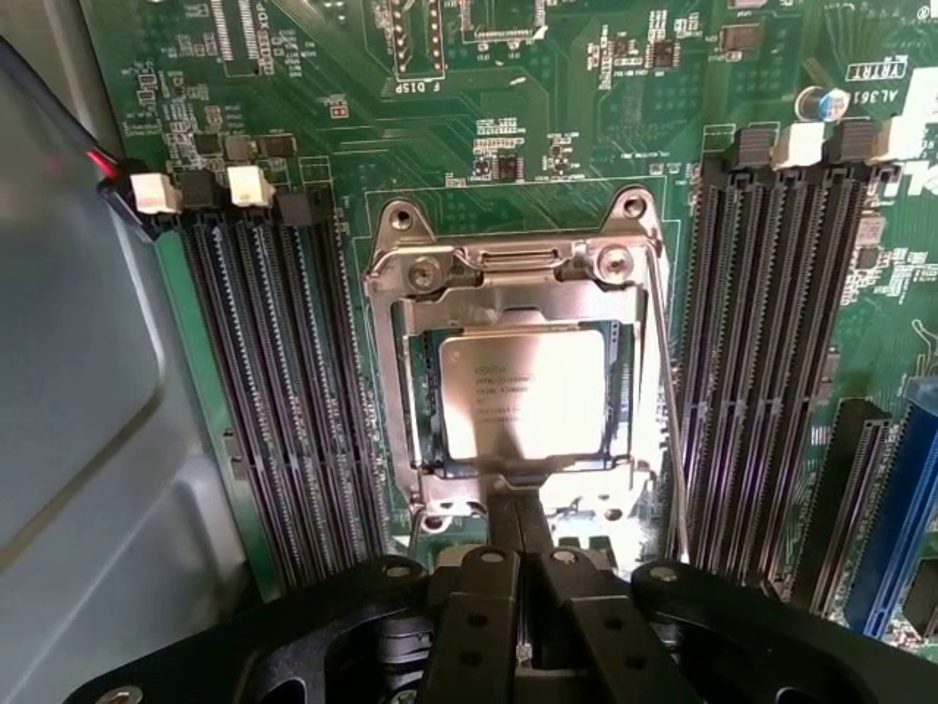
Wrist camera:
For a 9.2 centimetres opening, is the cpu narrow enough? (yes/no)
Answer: yes
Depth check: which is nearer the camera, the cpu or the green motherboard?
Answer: the green motherboard
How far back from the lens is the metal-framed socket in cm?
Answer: about 14.2 centimetres
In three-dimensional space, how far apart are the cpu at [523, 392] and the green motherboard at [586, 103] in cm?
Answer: about 7.2 centimetres
